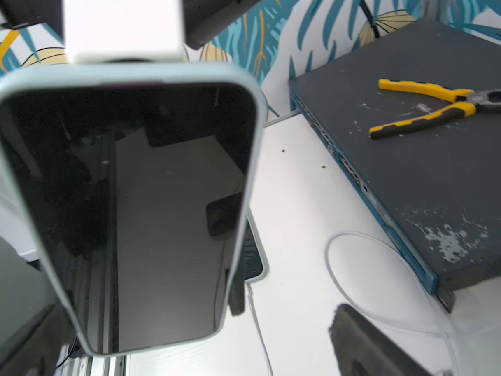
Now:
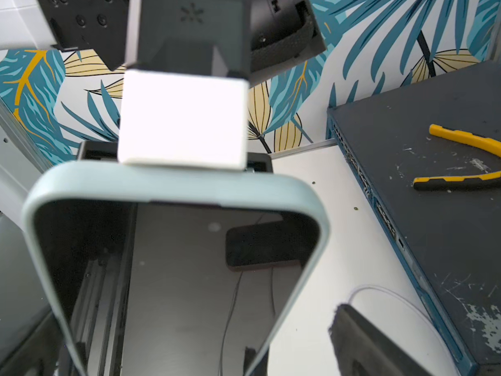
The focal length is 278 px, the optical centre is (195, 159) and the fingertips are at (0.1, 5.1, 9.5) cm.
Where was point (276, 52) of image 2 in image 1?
out of view
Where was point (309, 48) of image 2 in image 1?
out of view
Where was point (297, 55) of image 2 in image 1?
[239, 0]
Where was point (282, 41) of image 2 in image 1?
out of view
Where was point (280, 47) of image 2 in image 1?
out of view
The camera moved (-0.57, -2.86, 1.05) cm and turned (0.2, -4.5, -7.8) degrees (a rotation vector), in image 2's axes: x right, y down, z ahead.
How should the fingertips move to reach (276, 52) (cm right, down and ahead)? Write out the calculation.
Same point in image 1: out of view, so can't triangulate
Estimated depth ≈ 15.5 cm
Right of the camera ≈ 4.5 cm
Down from the camera ≈ -5.6 cm
From the fingertips = (right, down, depth) − fingertips = (4.5, -5.6, 15.5) − (0.1, 5.1, 9.5) = (4.4, -10.7, 6.0) cm
If I closed now, would that point be between the fingertips? no
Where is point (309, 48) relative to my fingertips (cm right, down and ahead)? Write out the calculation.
Same point in image 1: out of view, so can't triangulate
Estimated depth ≈ 15.6 cm
Right of the camera ≈ 6.4 cm
Down from the camera ≈ -5.8 cm
From the fingertips = (right, down, depth) − fingertips = (6.4, -5.8, 15.6) − (0.1, 5.1, 9.5) = (6.3, -10.9, 6.1) cm
If I closed now, would that point be between the fingertips? no
